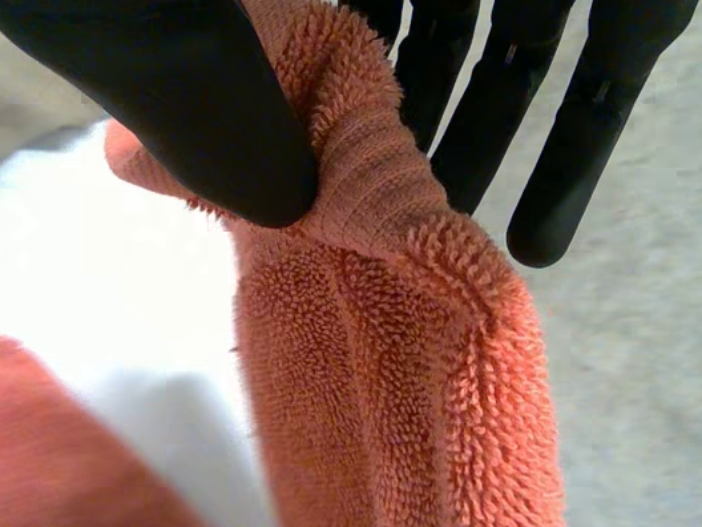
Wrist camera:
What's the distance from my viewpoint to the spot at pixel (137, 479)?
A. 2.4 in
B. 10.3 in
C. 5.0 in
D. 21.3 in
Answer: B
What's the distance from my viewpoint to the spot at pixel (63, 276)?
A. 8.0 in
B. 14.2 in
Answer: B
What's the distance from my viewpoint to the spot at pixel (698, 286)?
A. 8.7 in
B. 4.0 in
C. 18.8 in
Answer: C
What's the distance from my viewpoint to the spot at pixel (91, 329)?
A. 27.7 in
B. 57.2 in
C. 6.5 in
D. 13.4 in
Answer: D
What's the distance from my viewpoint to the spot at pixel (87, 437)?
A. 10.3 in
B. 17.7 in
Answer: A
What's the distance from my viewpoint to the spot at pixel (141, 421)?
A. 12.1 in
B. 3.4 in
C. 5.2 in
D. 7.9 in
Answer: A
